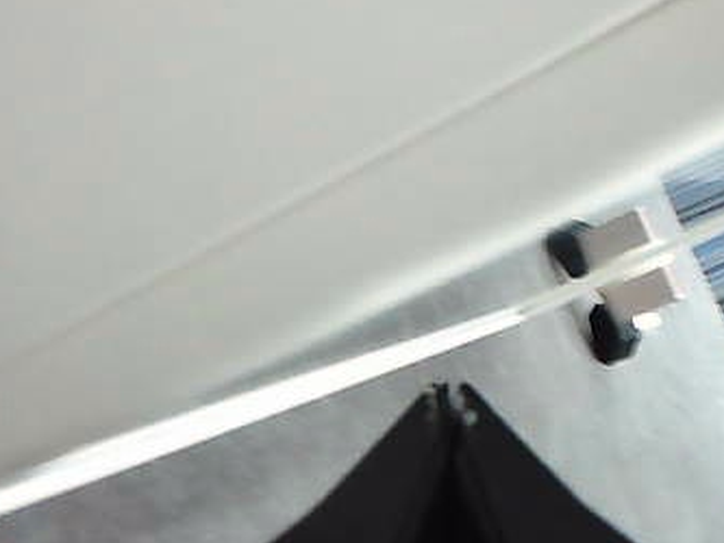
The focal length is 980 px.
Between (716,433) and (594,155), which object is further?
(716,433)

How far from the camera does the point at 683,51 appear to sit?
0.085 meters

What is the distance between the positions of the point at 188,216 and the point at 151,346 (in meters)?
0.016

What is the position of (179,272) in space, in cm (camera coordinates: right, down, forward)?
(-2.0, 0.0, 10.9)

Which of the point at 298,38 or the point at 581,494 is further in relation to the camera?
the point at 581,494

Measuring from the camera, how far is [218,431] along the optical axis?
286mm

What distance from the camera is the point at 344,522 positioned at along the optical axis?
94mm

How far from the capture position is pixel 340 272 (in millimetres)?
102

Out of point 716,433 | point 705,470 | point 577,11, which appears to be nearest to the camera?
point 577,11

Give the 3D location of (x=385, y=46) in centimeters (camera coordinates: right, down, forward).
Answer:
(0.2, -2.2, 9.6)

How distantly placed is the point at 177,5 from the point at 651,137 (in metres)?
0.052

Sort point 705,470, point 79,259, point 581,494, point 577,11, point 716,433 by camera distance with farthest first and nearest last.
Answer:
point 716,433
point 705,470
point 581,494
point 79,259
point 577,11

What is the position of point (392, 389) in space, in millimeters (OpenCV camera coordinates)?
(12, 45, 378)

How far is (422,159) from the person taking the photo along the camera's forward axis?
0.096m

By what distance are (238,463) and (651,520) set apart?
331 millimetres

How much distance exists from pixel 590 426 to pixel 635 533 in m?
0.059

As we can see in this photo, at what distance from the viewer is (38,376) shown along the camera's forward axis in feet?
0.391

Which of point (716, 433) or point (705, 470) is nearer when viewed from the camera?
point (705, 470)

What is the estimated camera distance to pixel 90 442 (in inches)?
4.65

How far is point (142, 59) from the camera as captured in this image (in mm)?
109

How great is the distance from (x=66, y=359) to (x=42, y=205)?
0.018 m

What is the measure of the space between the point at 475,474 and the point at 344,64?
0.044 metres

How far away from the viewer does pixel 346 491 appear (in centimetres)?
10.1
